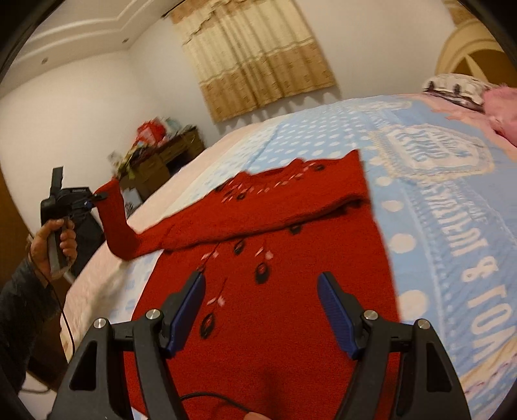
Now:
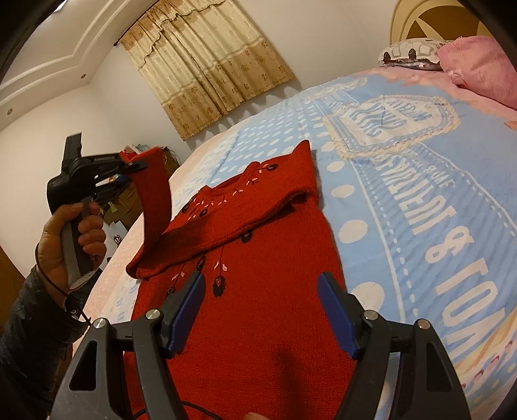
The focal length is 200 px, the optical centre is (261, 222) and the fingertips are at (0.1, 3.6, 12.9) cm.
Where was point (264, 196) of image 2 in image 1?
[312, 194]
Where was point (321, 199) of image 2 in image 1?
[371, 209]
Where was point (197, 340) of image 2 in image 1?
[232, 325]
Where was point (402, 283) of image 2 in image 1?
[442, 295]
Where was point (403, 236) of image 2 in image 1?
[445, 256]
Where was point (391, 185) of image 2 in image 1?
[435, 209]
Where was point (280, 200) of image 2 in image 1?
[334, 201]
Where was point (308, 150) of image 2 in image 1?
[358, 159]
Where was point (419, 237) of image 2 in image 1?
[458, 259]
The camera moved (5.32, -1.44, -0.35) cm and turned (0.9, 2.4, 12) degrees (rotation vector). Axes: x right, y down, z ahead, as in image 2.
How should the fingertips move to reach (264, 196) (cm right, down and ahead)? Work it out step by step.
In image 1: (312, 194)
Lens distortion: small
Corrected for the turn = (312, 194) rotated by (-0.9, -2.4, -12) degrees = (297, 188)
Parallax in x = 297 - 264 = 33 px
Pixels from centre = 297 - 261 = 36 px
Depth = (focal length × move right - pixels from centre × move ahead) / parallax = (200 × 5.32 - 36 × (-0.35)) / 33 = (1064 - (-12.6)) / 33 = 1076.6 / 33 = 32.6 cm
Right of the camera = (x - centre x) × depth / focal length = (264 - 261) × 32.6 / 200 = 0.5 cm
Down from the camera = (y - centre y) × depth / focal length = (196 - 222) × 32.6 / 200 = -4.2 cm
Offset = (right, down, depth) - fingertips = (0.5, -4.2, 32.6) - (0.1, 3.6, 12.9) = (0.4, -7.8, 19.7) cm
Between the fingers? no
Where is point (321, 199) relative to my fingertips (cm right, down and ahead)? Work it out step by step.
In image 1: (371, 209)
Lens distortion: too large to triangulate
Estimated depth ≈ 24.3 cm
Right of the camera ≈ 7.6 cm
Down from the camera ≈ -2.9 cm
Offset = (right, down, depth) - fingertips = (7.6, -2.9, 24.3) - (0.1, 3.6, 12.9) = (7.5, -6.5, 11.4) cm
Between the fingers? no
